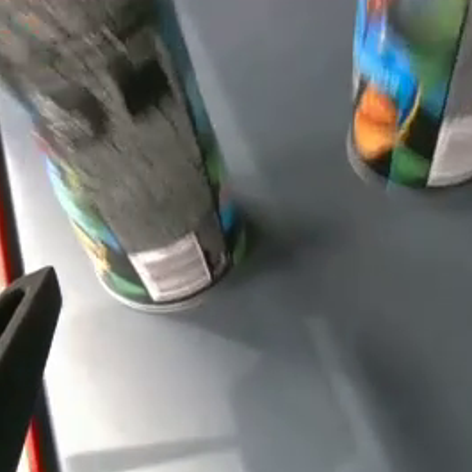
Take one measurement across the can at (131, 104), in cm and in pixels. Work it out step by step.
Actual size ≈ 4.5 cm
Opposite edges: (46, 154), (191, 70)
Size in the image = sqrt((191 - 46)^2 + (154 - 70)^2) = 168 px
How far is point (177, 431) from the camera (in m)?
0.221
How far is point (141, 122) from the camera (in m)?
0.152
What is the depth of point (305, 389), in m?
0.223
